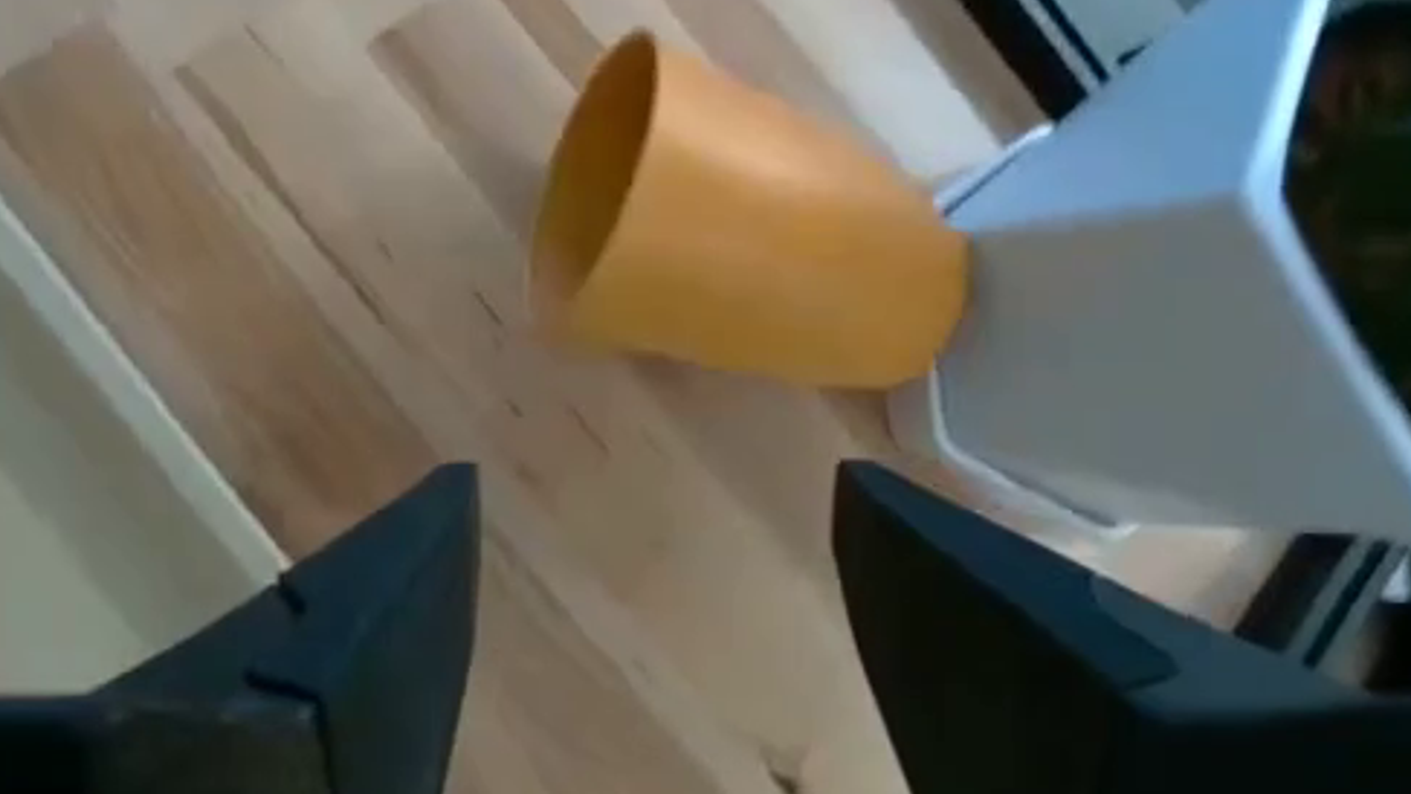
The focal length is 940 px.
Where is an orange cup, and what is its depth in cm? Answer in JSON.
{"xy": [751, 250], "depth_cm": 21.8}
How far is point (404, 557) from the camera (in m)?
0.078
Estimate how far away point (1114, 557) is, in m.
0.315
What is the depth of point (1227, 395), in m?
0.187
